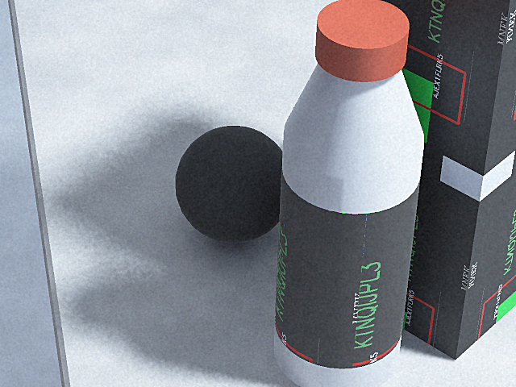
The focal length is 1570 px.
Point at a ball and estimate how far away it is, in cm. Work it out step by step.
Pixel: (230, 184)
Endpoints: (225, 242), (231, 126)
Span in the image = √((231 − 225)² + (242 − 126)²) = 116 px
Actual span ≈ 4.7 cm
Depth = focal length × actual span ÷ span in the image = 1570 × 4.7 ÷ 116 = 63.6 cm
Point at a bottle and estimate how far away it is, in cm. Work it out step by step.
Pixel: (348, 202)
Endpoints: (281, 190), (417, 197)
Span in the image = √((417 − 281)² + (197 − 190)²) = 136 px
Actual span ≈ 4.7 cm
Depth = focal length × actual span ÷ span in the image = 1570 × 4.7 ÷ 136 = 54.3 cm
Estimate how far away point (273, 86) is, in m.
0.738
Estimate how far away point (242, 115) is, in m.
0.720
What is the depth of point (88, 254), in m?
0.645
